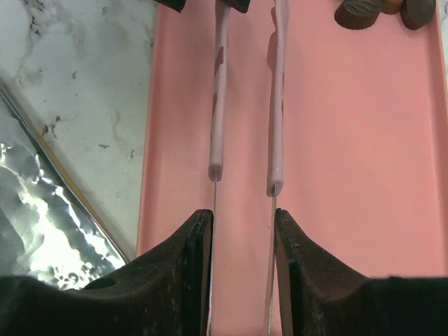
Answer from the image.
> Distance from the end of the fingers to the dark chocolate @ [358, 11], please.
roughly 20.1 cm
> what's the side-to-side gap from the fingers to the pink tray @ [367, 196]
right: 8.6 cm
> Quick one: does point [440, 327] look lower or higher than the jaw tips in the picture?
lower
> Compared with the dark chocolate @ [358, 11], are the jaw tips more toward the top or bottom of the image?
bottom
